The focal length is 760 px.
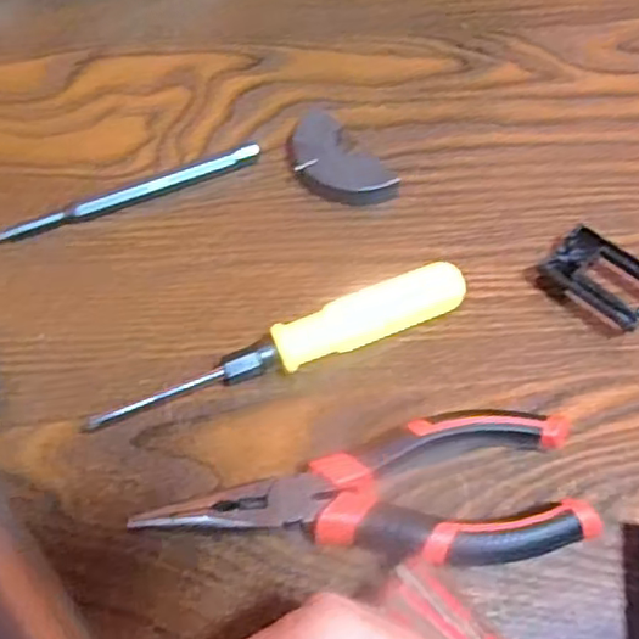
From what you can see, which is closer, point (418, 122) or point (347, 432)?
point (347, 432)

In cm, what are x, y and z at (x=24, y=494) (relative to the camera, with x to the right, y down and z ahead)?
(-11.3, 6.7, 29.5)

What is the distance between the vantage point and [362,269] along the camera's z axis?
338 millimetres

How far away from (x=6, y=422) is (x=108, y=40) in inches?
8.81

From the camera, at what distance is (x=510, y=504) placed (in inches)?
11.48

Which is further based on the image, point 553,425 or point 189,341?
point 189,341

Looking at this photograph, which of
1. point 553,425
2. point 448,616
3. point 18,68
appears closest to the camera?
point 448,616

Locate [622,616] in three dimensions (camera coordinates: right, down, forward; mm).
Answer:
(100, 97, 271)

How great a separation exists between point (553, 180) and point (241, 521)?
0.683 ft

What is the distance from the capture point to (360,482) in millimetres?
282

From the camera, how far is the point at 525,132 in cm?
36.9

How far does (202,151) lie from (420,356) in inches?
5.85

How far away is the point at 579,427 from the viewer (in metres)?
0.30

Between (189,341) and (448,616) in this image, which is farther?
(189,341)

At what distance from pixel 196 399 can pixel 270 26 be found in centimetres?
22.1

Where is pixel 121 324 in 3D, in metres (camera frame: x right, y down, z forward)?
(-0.086, 0.002, 0.329)

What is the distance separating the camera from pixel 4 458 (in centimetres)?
30.0

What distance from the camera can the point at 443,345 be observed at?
32.0 cm

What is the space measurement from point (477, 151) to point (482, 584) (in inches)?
7.58

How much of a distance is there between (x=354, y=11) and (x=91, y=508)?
0.954ft

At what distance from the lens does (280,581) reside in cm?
28.1

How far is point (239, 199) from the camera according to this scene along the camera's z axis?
1.171 feet

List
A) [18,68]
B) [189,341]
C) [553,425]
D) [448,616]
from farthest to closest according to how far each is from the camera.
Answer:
1. [18,68]
2. [189,341]
3. [553,425]
4. [448,616]
